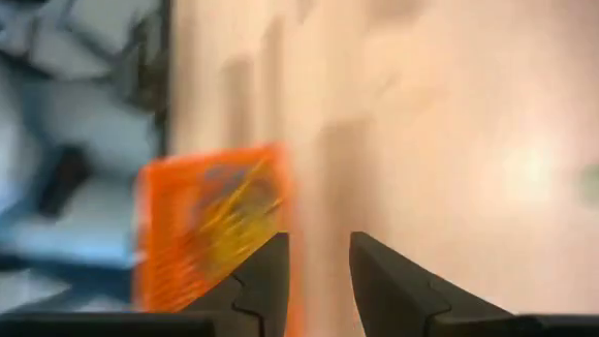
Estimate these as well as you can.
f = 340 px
(1) Robot, how far are your fingertips from the small square orange plastic bin at column 215, row 198?
Solution: Approximately 7.3 in
